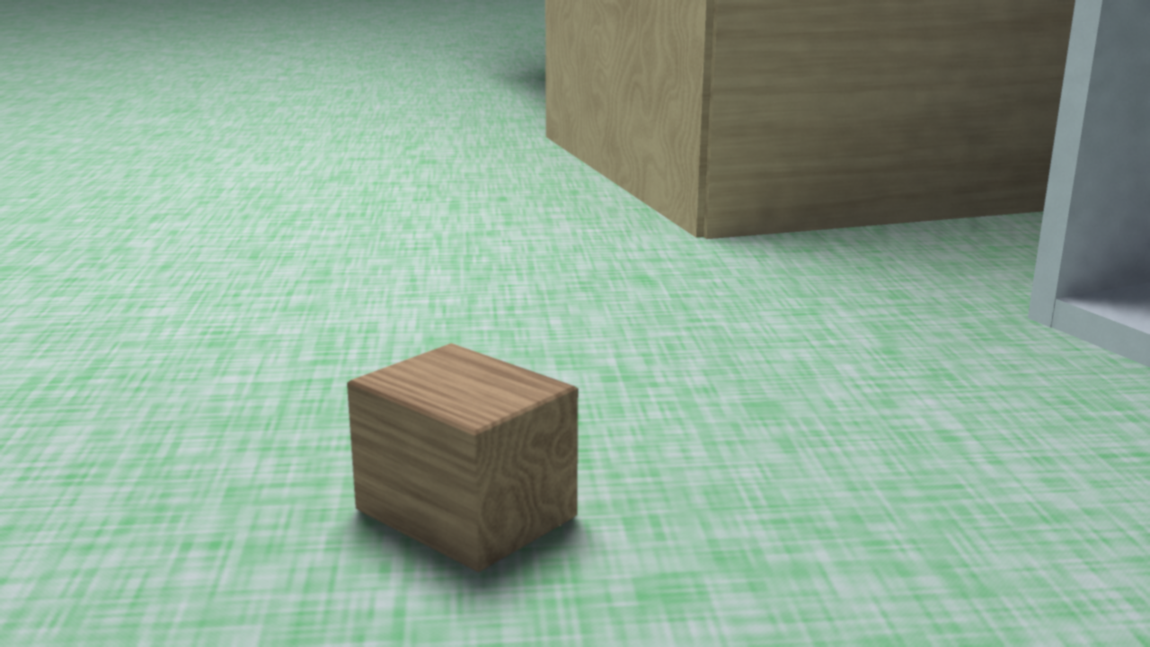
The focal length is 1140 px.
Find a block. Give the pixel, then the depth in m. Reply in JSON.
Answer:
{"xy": [464, 452], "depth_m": 0.244}

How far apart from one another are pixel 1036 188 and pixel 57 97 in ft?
2.335

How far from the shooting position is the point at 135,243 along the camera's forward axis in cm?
49.8

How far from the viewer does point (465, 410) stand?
251 mm

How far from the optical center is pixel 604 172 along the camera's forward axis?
62.8 centimetres

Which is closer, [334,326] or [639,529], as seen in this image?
[639,529]

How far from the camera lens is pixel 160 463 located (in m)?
0.302

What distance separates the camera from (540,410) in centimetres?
25.6

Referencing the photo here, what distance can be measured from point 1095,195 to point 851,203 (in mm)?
144

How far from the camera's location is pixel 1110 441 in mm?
318

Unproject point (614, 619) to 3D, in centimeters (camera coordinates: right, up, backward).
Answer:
(0.8, -6.2, -23.7)

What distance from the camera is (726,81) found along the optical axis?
0.488m

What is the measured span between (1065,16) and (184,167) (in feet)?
1.532

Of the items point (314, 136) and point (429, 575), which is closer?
point (429, 575)

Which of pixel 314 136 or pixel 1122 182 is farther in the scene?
pixel 314 136

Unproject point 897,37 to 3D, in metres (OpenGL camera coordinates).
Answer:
(0.143, 0.127, -0.505)

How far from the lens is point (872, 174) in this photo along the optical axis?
52.5 centimetres

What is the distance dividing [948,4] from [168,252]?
1.178 feet
